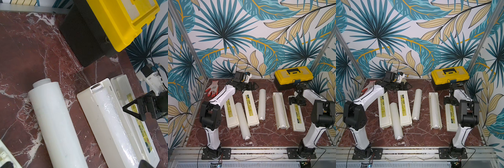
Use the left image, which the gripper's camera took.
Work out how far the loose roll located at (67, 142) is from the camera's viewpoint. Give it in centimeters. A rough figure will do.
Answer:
24 centimeters
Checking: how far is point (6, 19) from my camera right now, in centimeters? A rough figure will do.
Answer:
30 centimeters
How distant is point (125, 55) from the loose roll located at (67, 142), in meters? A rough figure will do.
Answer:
0.51 meters
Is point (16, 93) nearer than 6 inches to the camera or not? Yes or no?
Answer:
no
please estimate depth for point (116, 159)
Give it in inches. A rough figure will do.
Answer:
13 inches
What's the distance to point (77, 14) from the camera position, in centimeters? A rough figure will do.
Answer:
33 centimeters
